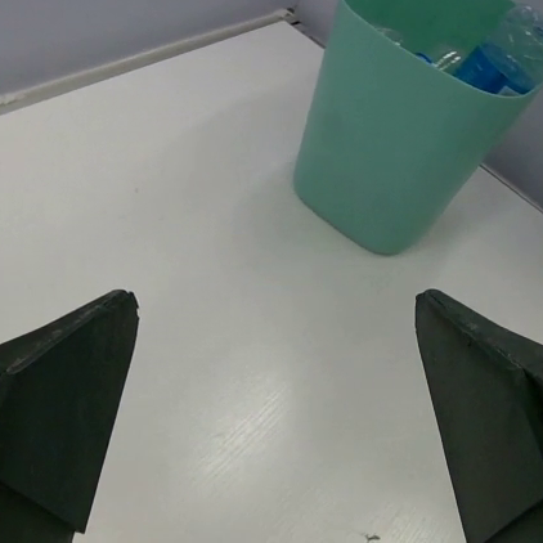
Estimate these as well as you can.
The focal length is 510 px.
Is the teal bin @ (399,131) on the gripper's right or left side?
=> Right
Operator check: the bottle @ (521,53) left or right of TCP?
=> Right
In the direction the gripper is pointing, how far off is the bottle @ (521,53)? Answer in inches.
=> Around 12.4 inches
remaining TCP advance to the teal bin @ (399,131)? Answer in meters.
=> Around 0.303 meters
